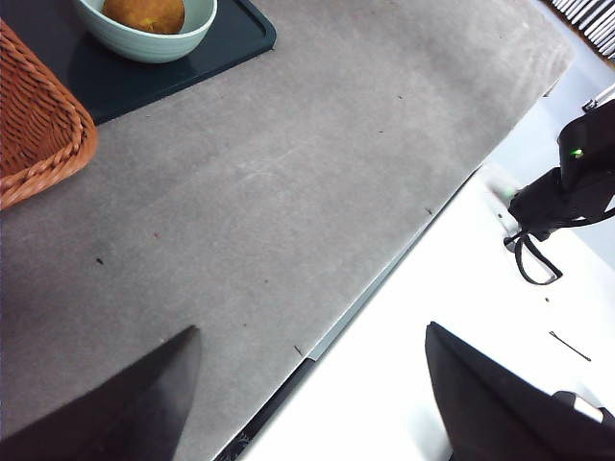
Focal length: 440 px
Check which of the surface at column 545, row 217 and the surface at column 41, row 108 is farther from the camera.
surface at column 545, row 217
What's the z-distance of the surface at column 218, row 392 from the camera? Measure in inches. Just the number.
12
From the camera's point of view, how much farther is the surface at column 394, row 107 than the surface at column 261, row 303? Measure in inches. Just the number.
7
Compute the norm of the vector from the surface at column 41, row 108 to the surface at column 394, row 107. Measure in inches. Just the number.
15
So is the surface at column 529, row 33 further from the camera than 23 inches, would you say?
yes
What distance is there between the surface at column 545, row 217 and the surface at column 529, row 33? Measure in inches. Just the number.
19
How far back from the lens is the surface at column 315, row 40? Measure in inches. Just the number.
21
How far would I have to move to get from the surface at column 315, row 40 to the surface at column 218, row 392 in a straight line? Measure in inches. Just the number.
16
